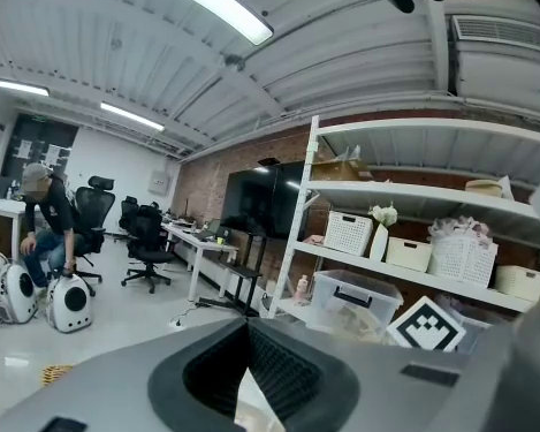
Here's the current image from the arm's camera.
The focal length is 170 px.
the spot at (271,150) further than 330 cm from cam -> no
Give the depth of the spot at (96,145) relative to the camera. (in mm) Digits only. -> 2818
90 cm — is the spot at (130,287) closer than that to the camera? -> no
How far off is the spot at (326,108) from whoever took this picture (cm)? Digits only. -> 188.2
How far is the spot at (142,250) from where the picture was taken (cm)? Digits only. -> 181.9
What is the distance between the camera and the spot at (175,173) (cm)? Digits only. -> 451.4
